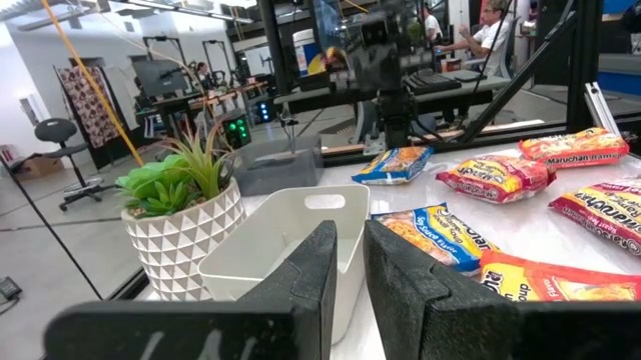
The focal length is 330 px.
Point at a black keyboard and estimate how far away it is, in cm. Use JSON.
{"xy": [428, 84], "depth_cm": 110.3}
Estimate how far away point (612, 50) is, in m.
2.727
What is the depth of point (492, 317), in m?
0.040
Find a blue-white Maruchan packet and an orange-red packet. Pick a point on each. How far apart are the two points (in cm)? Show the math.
Blue-white Maruchan packet: at (397, 165), depth ≈ 60.4 cm
Orange-red packet: at (588, 148), depth ≈ 50.1 cm
Difference in the image plane ≈ 27.8 cm
Depth difference = 60.4 − 50.1 = 10.3 cm
Total distance = √(difference in the image plane² + depth difference²) = √(27.8² + 10.3²) = 29.6 cm
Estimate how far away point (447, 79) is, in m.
1.152
